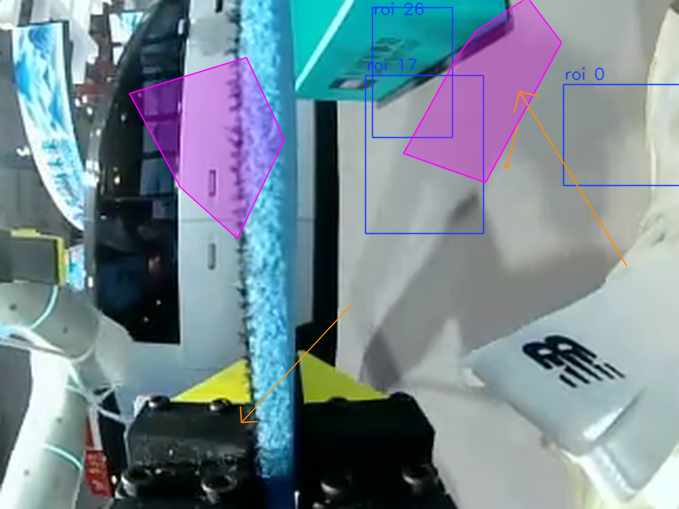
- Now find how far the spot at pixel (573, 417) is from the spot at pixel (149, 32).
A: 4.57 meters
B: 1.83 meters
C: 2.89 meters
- C
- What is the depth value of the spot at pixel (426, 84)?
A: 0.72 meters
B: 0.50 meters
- B
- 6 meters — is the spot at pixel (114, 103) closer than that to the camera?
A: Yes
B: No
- A
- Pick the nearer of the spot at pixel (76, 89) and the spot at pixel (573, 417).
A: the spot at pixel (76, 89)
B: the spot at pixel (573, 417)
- B
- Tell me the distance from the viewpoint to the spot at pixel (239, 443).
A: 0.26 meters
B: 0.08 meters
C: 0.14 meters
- B
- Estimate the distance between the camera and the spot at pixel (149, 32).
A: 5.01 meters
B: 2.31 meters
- B
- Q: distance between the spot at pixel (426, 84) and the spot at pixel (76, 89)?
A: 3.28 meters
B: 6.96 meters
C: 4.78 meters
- B
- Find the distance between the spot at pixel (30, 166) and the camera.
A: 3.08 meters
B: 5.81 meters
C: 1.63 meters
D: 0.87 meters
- B
